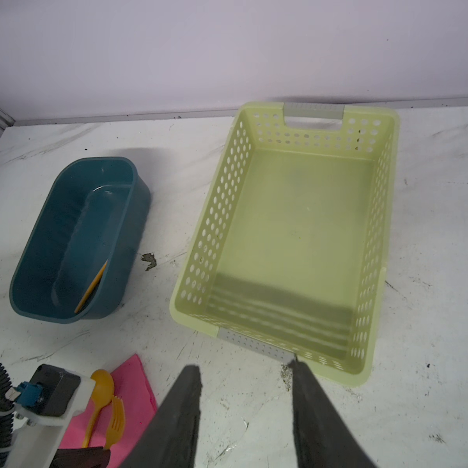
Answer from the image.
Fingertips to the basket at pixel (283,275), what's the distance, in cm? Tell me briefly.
Roughly 27.0 cm.

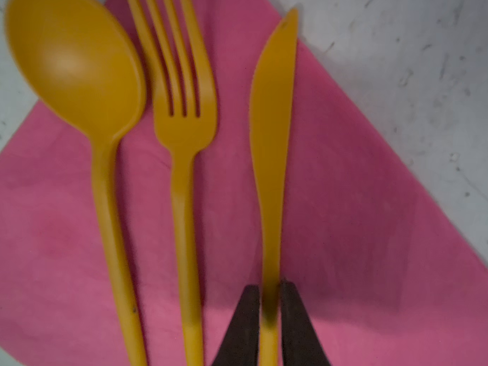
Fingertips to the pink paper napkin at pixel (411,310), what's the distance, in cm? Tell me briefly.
Roughly 6.0 cm.

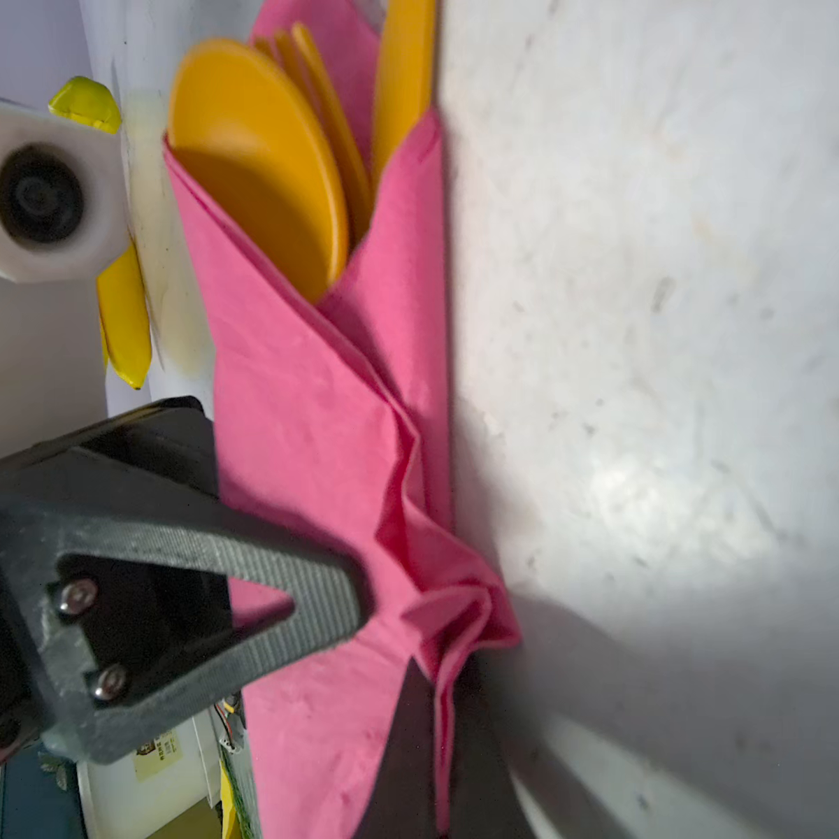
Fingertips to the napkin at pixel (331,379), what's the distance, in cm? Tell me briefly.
Roughly 5.9 cm.

